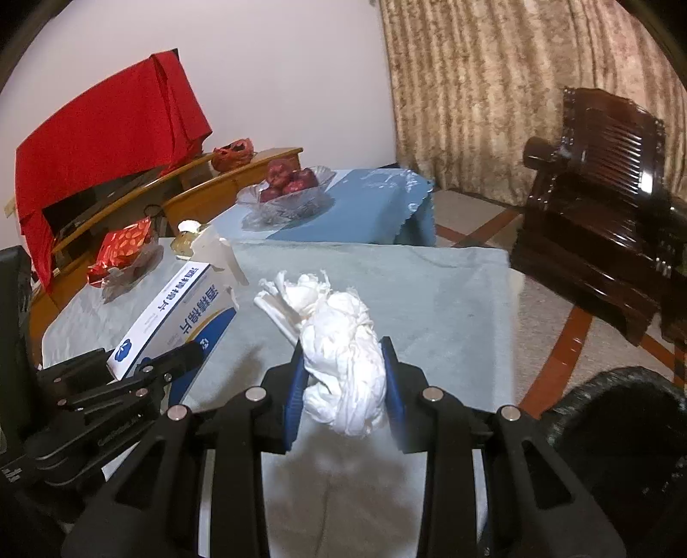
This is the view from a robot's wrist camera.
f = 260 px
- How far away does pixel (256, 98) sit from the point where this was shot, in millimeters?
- approx. 1382 mm
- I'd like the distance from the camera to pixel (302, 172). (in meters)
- approx. 0.641 m
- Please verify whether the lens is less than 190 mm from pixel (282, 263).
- no
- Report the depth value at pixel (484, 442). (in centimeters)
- approx. 6.1 cm
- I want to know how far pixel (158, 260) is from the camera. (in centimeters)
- approx. 61.6 cm
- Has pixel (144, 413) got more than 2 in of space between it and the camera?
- yes
